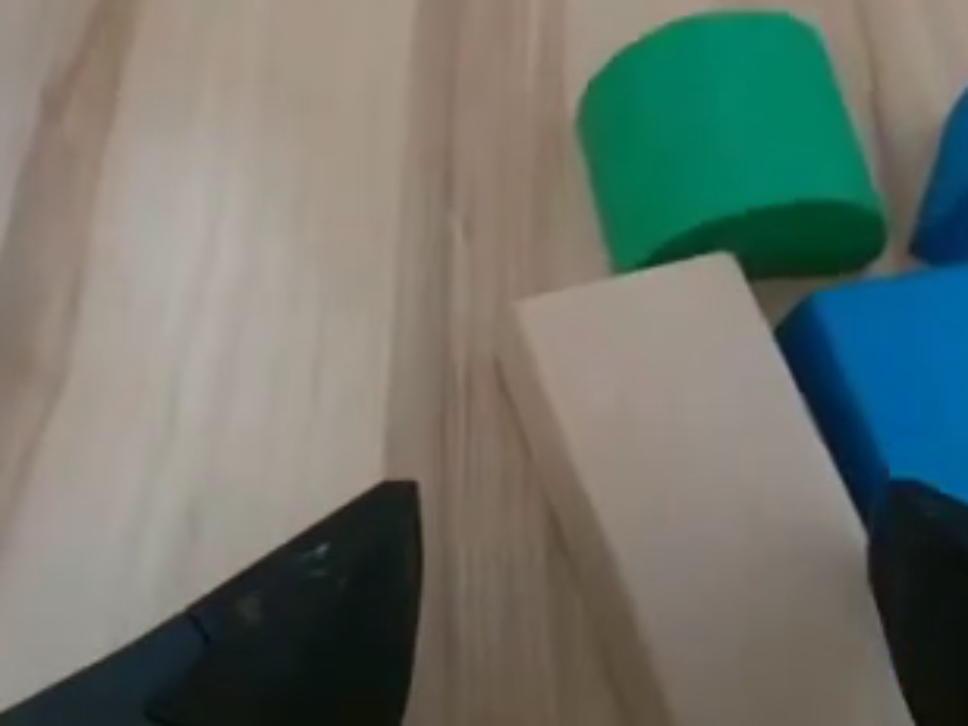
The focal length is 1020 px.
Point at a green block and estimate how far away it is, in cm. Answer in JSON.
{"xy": [730, 168], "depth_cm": 12.5}
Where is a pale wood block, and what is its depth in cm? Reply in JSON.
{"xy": [715, 532], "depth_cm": 11.0}
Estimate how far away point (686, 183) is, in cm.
12.7
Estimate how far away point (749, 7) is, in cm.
16.4
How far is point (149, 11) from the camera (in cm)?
14.0
